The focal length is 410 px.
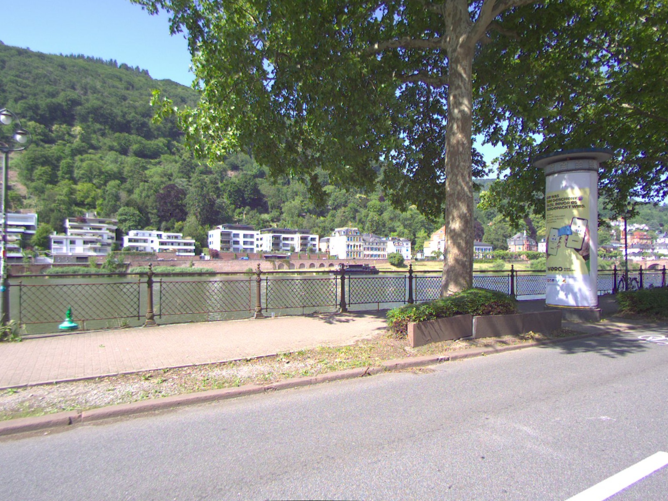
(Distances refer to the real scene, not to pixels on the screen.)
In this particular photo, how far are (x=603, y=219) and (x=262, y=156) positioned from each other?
19.2 m

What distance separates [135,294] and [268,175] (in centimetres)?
389

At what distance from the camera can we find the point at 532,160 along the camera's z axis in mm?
11857

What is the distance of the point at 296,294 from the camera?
415 inches

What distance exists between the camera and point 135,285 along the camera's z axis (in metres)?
8.53

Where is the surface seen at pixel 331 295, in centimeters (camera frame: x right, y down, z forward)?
(-8, 118, 1117)

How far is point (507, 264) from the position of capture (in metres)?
15.6

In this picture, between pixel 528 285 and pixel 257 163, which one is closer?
pixel 257 163

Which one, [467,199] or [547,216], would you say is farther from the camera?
[547,216]

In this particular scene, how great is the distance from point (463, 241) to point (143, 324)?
7065 millimetres

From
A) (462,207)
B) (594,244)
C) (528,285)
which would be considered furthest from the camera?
(528,285)

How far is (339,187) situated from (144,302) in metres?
11.8

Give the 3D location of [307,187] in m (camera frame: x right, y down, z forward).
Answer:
(-0.66, -1.52, 10.27)

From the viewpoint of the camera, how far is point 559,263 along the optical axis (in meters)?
11.2

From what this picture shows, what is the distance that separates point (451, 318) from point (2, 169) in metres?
8.42

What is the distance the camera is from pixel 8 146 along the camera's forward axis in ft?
22.8

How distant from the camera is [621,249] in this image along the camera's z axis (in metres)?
19.1

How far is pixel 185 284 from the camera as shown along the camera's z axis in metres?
9.10

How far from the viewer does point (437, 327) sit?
756 cm

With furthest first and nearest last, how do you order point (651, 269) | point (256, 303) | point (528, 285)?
point (651, 269) > point (528, 285) > point (256, 303)

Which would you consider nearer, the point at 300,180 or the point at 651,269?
the point at 300,180

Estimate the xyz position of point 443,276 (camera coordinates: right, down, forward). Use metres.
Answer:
(2.40, 0.54, 9.14)

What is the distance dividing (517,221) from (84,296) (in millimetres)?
22426
